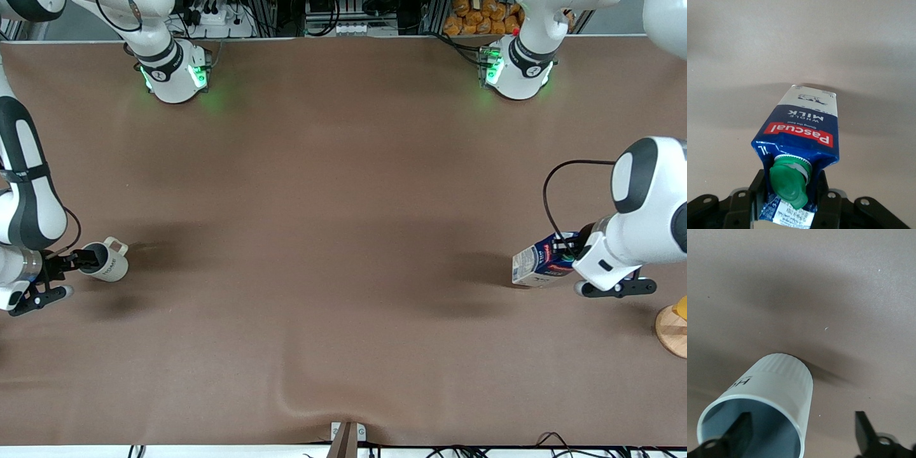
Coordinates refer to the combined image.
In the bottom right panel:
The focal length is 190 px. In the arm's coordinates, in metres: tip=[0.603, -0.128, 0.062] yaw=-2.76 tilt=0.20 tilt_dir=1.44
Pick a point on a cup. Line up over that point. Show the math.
Cup: pixel (768, 412)
Going straight down, the gripper lands at: (804, 415)
Gap right in the picture ≈ -0.046 m
Gap up in the picture ≈ -0.025 m
Picture right, in the arm's axes = (cos(yaw), sin(yaw)) = (cos(-2.76), sin(-2.76)) = (-0.928, -0.372)
Picture up, in the arm's axes = (-sin(yaw), cos(yaw)) = (0.372, -0.928)
Move = gap right · picture right + gap up · picture up = -0.046 · (-0.928, -0.372) + (-0.025) · (0.372, -0.928) = (0.033, 0.040) m
Target = tip + move = (0.603, -0.128) + (0.033, 0.040) = (0.636, -0.088) m
Distance to move = √(0.033² + 0.040²) = 0.052 m
Already lined up (within 0.02 m)? 0.052 ≥ 0.02, so no
